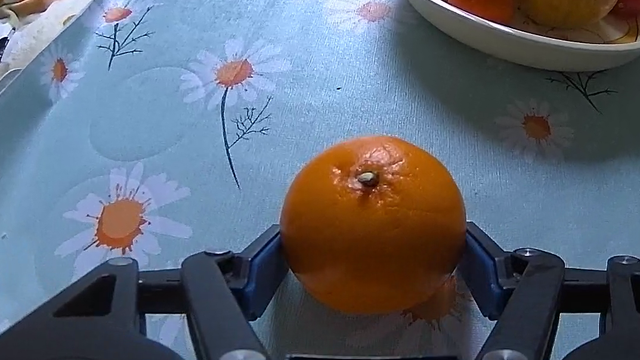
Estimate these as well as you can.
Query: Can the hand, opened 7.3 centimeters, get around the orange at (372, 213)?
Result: yes
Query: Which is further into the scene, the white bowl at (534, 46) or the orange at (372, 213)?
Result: My answer is the white bowl.
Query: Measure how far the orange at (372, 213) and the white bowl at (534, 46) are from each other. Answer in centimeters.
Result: Close to 13.1 centimeters.
